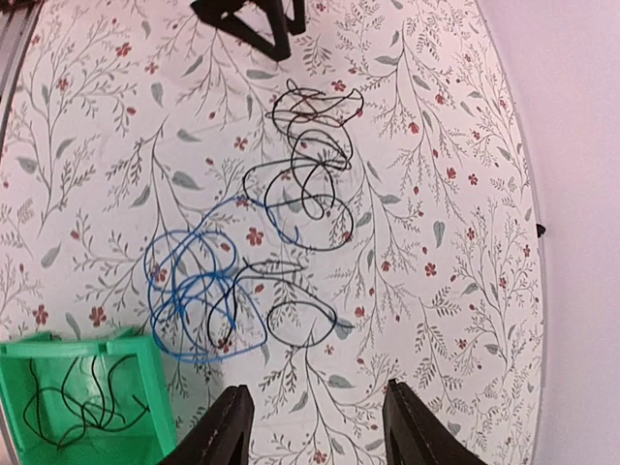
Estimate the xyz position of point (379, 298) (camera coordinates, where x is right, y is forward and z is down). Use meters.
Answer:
(0.071, 0.335, 0.072)

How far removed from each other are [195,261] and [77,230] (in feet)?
0.392

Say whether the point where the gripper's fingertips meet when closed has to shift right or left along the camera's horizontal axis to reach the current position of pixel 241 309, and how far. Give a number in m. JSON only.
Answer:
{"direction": "left", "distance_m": 0.065}

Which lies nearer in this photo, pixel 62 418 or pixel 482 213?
pixel 62 418

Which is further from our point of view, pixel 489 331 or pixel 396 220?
pixel 489 331

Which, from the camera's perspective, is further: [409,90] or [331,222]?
[409,90]

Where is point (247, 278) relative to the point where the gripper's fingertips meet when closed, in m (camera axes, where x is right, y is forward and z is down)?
(-0.060, 0.205, -0.008)

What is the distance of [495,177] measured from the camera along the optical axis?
0.414 m

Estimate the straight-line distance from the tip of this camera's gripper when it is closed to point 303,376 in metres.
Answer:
0.228

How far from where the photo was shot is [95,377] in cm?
23.8

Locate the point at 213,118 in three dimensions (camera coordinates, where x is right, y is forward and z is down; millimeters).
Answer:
(-97, 307, -111)

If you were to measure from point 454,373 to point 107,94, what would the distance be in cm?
50.6

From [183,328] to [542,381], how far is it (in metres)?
0.540

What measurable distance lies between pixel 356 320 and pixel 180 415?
0.653 feet

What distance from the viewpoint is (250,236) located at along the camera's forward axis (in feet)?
0.998

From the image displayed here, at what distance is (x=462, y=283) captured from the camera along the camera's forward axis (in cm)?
37.2

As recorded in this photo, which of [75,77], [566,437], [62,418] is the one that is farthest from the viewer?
[566,437]

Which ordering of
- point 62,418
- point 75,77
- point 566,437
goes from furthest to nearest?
1. point 566,437
2. point 75,77
3. point 62,418

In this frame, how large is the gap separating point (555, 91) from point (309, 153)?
1.394 feet

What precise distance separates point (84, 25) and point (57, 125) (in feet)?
0.439

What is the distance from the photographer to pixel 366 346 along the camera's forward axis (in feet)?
1.066

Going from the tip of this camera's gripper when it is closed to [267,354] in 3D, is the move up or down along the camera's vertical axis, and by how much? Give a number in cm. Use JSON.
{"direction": "down", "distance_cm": 6.5}

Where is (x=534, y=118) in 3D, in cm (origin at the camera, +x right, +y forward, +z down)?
(37.6, 44.8, -18.7)

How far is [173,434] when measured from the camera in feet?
0.645

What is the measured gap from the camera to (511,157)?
0.434 metres

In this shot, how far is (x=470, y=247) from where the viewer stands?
38.2cm

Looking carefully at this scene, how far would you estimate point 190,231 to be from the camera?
288 mm
